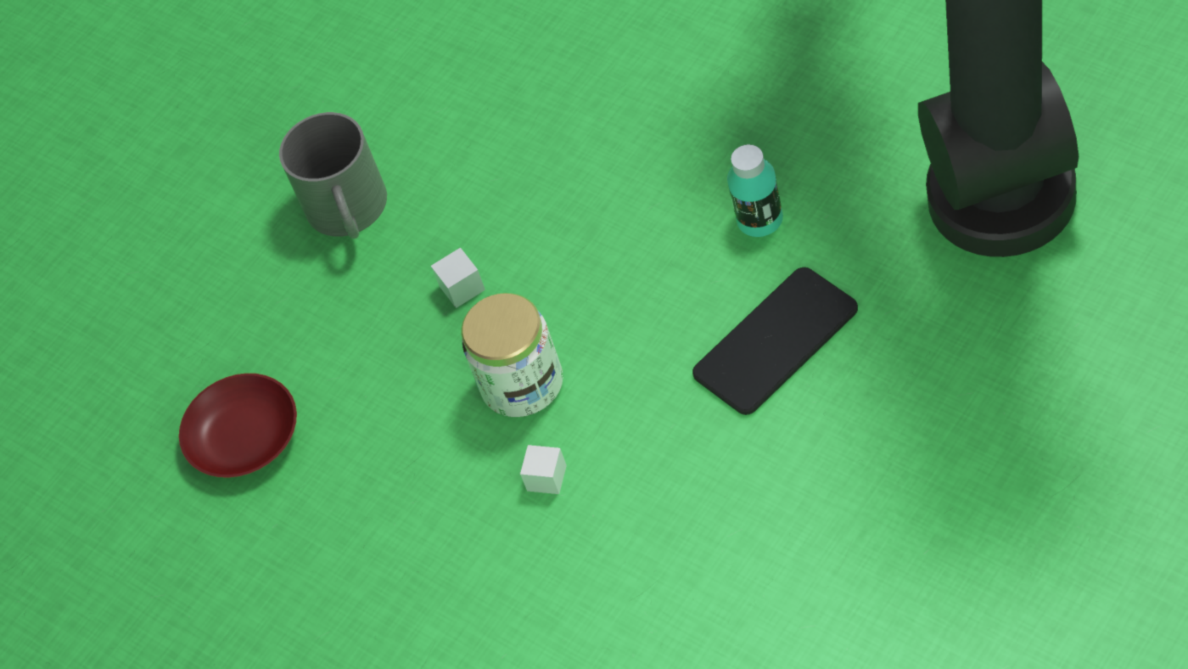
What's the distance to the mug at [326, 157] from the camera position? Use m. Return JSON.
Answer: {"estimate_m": 2.46}
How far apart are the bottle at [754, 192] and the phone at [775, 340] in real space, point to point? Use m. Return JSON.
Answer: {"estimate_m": 0.14}
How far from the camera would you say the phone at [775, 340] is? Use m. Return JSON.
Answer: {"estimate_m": 2.26}
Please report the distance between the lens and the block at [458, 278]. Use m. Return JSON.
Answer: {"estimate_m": 2.33}
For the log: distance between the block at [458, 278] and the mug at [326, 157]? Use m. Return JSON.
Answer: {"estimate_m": 0.23}
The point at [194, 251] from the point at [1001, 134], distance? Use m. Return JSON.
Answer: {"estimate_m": 0.83}
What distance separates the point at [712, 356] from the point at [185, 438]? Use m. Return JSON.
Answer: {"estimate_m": 0.51}
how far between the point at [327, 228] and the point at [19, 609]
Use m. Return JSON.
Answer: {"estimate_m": 0.48}
